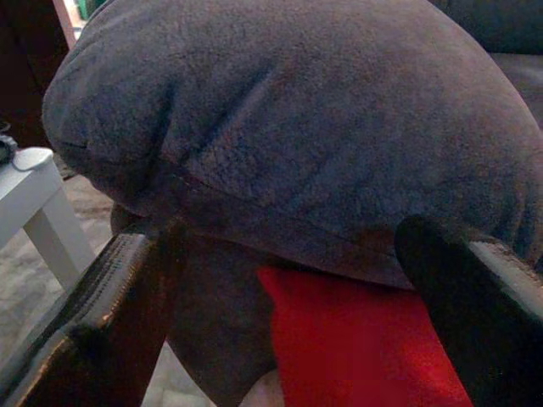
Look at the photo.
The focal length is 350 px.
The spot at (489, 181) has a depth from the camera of 12.4 cm.
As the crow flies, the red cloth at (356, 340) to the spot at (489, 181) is 9.3 cm.
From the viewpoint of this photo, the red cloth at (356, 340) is 16.4 cm away.
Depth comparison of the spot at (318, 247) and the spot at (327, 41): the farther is the spot at (318, 247).
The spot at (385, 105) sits 11.5 cm from the camera.
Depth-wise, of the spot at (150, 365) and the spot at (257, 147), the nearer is the spot at (150, 365).
